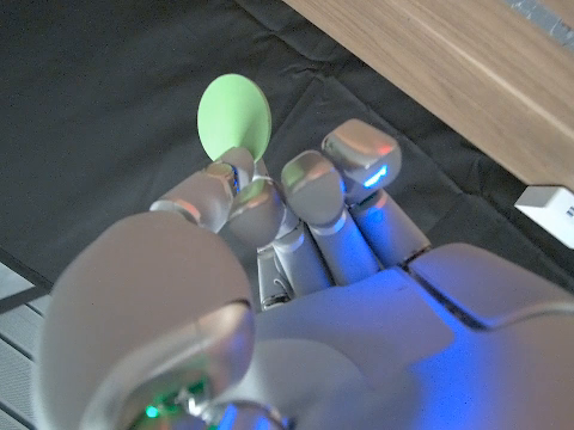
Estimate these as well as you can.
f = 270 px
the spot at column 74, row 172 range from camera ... 62.4 centimeters
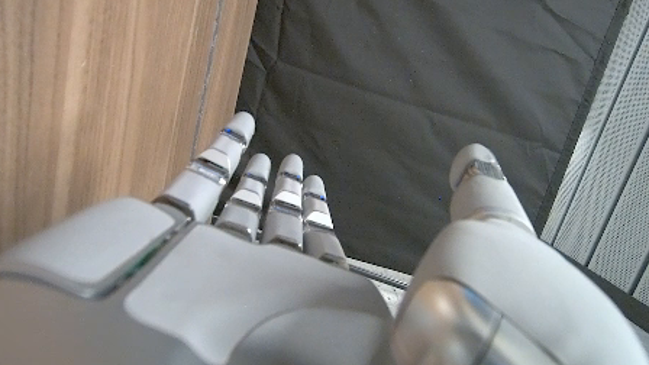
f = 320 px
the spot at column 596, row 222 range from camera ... 146.8 centimeters
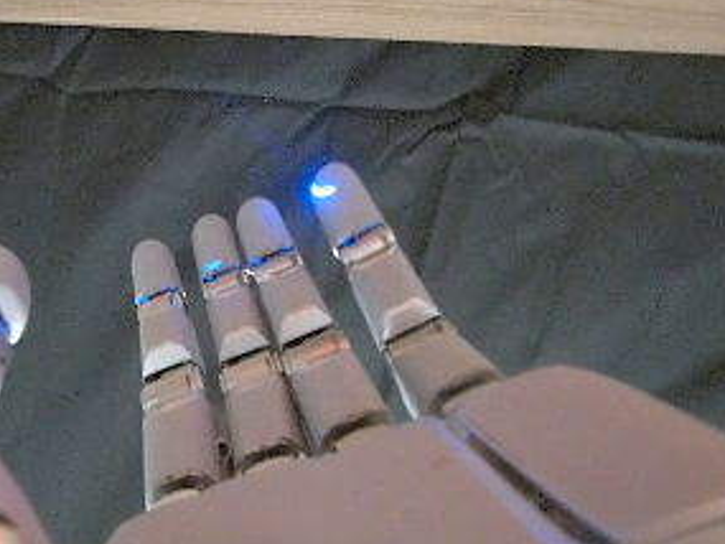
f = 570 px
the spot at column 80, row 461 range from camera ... 57.0 centimeters
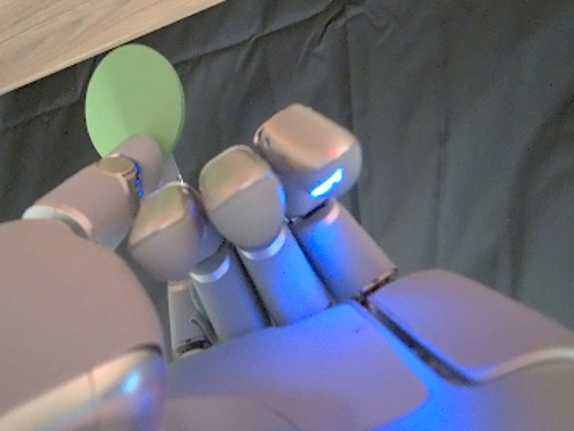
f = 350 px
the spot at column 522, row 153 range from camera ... 53.3 centimeters
